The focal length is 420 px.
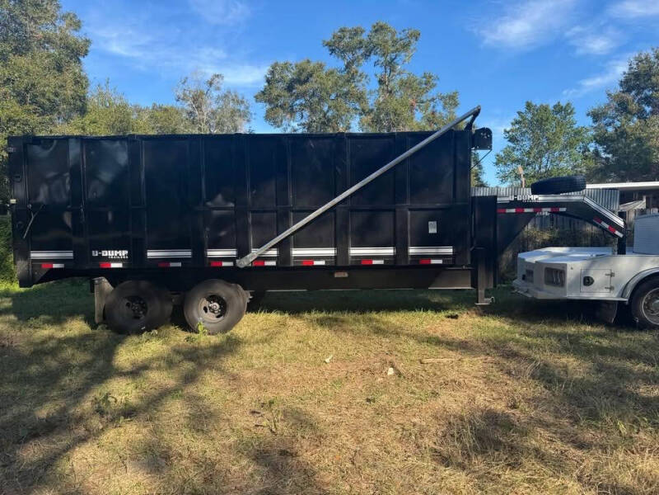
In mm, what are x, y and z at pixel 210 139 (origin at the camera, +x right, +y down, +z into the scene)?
(-1754, -1585, 6246)

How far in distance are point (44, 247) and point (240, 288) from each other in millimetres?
2915

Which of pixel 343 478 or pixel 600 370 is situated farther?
pixel 600 370

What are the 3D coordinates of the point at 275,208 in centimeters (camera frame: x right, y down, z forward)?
(-79, -57, 618)

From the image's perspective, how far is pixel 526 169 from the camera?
37.6 m

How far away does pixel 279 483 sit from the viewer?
9.32 feet

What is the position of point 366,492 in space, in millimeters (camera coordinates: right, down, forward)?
(242, 1582, 2736)

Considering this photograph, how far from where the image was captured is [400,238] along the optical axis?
244 inches

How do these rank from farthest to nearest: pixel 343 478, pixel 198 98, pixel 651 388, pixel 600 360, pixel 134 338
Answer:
1. pixel 198 98
2. pixel 134 338
3. pixel 600 360
4. pixel 651 388
5. pixel 343 478

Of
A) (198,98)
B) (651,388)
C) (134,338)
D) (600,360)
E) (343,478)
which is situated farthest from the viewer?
(198,98)

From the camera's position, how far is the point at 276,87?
39406mm

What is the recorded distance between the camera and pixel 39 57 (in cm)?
2944

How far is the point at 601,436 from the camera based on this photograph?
3.30m

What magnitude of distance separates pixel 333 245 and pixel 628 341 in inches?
165

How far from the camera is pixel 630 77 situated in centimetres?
3603

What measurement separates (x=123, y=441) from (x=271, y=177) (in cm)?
389

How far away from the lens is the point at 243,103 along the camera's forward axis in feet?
152

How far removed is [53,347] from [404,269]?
511cm

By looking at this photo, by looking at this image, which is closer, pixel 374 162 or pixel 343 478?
pixel 343 478

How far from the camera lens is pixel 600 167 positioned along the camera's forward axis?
34.8 m

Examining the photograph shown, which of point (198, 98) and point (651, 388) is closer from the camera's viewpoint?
point (651, 388)

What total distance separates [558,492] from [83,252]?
635 cm

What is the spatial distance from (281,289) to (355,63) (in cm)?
4017
